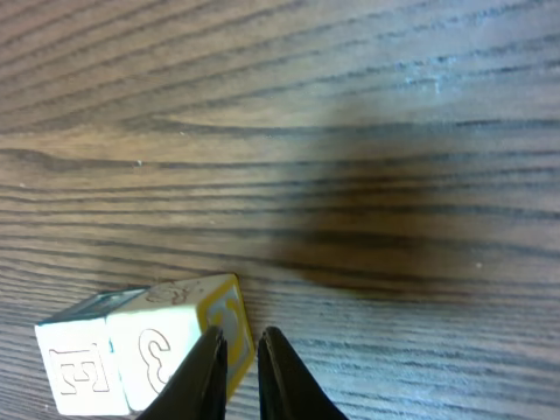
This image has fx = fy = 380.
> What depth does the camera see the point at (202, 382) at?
about 6 centimetres
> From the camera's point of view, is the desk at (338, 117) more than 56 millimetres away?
yes
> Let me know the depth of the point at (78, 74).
about 13 centimetres
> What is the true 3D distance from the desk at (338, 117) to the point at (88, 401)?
about 11 centimetres
